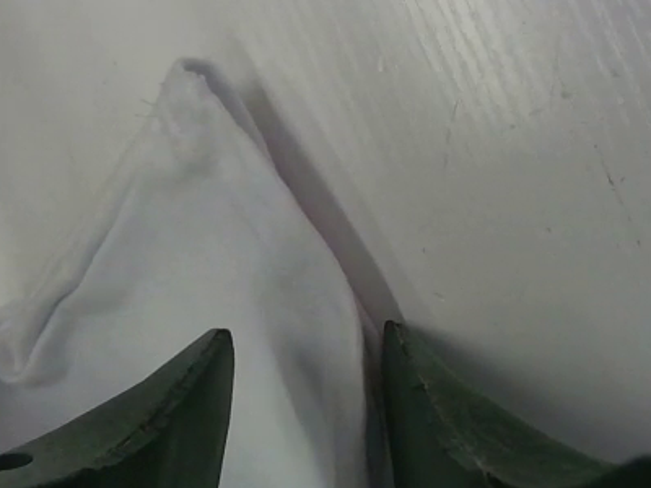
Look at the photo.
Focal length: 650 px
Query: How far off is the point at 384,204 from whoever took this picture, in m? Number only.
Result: 0.143
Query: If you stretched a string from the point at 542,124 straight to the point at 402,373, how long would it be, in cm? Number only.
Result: 5.2
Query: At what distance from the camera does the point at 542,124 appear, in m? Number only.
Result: 0.117
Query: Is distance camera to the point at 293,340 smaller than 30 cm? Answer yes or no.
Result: Yes.
